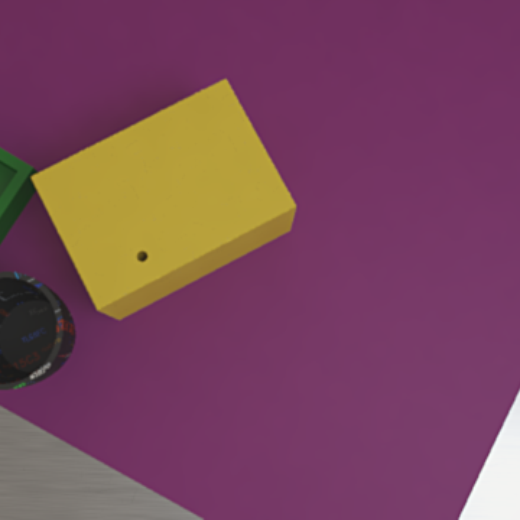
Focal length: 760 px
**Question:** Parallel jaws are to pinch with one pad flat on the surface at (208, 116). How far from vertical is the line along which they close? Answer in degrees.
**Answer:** roughly 0°

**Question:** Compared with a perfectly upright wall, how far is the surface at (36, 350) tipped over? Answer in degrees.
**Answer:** roughly 90°

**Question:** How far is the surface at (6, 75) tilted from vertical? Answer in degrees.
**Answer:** roughly 90°

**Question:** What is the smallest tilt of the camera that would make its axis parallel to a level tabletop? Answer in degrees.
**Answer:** roughly 81°

